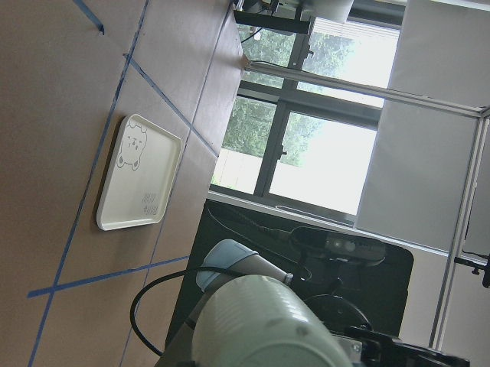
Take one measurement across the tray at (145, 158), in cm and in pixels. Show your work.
True span ≈ 22.2 cm
Opposite edges: (127, 226), (154, 124)
Span in the image = sqrt((154 - 127)^2 + (226 - 124)^2) = 106 px
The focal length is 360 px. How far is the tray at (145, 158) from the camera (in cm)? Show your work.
Depth = focal length * true span / span in the image = 360 * 22.2 / 106 = 75.4 cm
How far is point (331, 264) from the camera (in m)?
0.368
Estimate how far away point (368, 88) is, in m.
1.307
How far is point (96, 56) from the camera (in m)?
0.518
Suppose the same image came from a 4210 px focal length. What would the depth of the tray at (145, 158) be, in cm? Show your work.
Depth = focal length * true span / span in the image = 4210 * 22.2 / 106 = 881.7 cm
